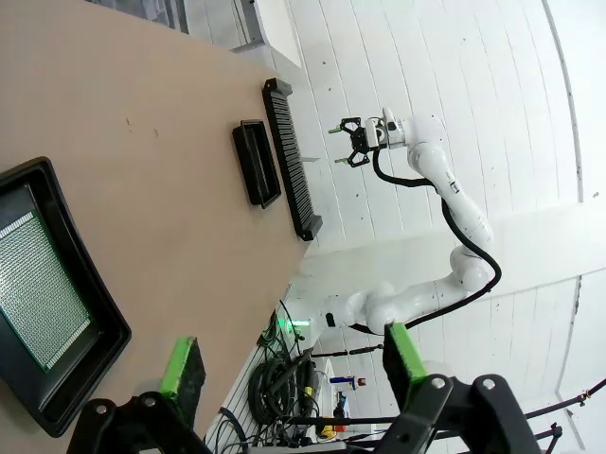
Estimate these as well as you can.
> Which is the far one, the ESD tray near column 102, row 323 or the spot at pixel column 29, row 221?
The ESD tray near column 102, row 323.
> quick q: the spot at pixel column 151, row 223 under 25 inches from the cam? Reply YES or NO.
YES.
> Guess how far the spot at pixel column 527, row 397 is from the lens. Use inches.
87.5 inches.
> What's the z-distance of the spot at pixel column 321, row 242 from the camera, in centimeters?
228.2 centimeters.
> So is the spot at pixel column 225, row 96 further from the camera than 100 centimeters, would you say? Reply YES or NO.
NO.
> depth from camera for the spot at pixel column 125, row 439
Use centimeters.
8.6 centimeters.
